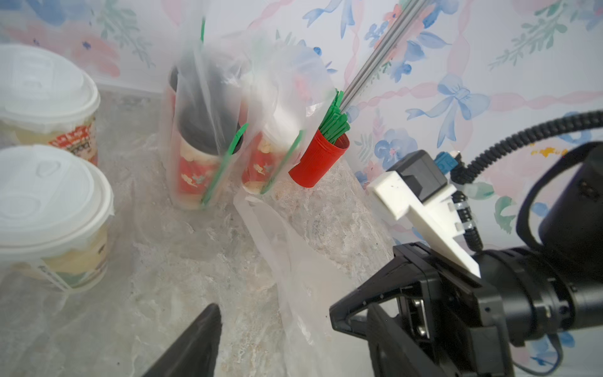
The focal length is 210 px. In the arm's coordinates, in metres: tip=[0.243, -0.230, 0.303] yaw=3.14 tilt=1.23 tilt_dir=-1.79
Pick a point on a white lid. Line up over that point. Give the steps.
White lid: at (49, 93)
Where the gripper would land: (186, 358)
Gap right in the picture ≈ -0.206 m
Gap up in the picture ≈ 0.175 m
Picture right, in the arm's axes = (cos(yaw), sin(yaw)) = (cos(3.14), sin(3.14)) = (-1.000, 0.002)
Picture up, in the arm's axes = (-sin(yaw), cos(yaw)) = (-0.002, -1.000)
Move = gap right × picture right + gap up × picture up = -0.206 × (-1.000, 0.002) + 0.175 × (-0.002, -1.000) = (0.206, -0.175) m
Goal = tip + move = (0.243, -0.230) + (0.206, -0.175) = (0.449, -0.405) m
Length of the move = √(0.206² + (-0.175)²) = 0.270 m
Lined up to begin with (within 0.02 m)? 0.270 ≥ 0.02, so no
